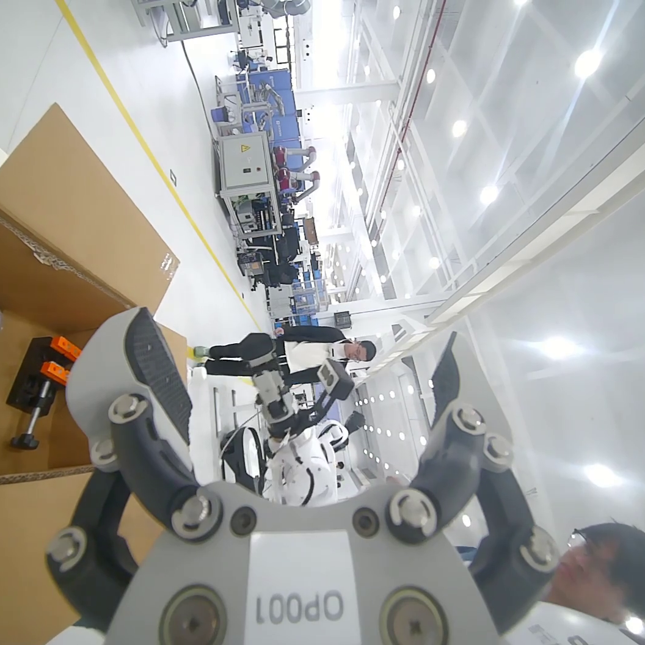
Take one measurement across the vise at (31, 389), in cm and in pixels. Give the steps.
Actual span ~ 5.3 cm
Opposite edges: (13, 381), (54, 399)
Span in the image = sqrt((54 - 13)**2 + (399 - 381)**2) = 45 px
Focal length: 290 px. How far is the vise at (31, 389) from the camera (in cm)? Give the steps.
Depth = focal length * actual span / span in the image = 290 * 5.3 / 45 = 34.2 cm
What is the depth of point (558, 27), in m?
2.703
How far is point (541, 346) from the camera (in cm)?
357.9
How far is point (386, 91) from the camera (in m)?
5.750
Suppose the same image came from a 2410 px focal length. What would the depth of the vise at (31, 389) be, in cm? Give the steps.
Depth = focal length * actual span / span in the image = 2410 * 5.3 / 45 = 283.8 cm
